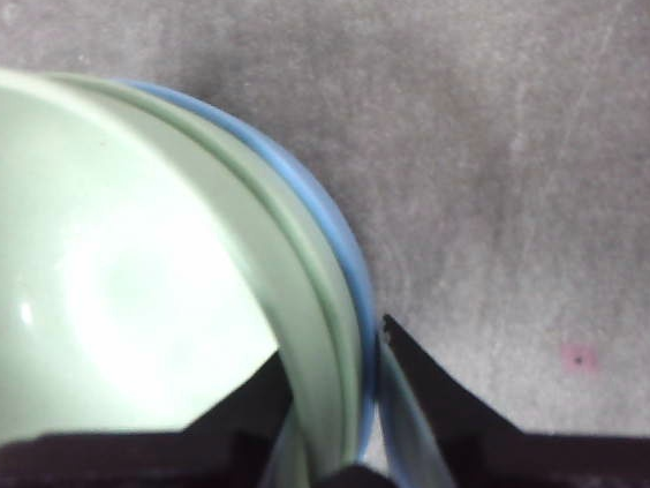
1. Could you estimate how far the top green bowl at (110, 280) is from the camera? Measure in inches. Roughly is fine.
6
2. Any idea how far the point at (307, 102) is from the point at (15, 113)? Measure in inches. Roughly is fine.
4
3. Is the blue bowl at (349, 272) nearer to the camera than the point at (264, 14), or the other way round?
blue bowl at (349, 272)
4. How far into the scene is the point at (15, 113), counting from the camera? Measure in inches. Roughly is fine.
5
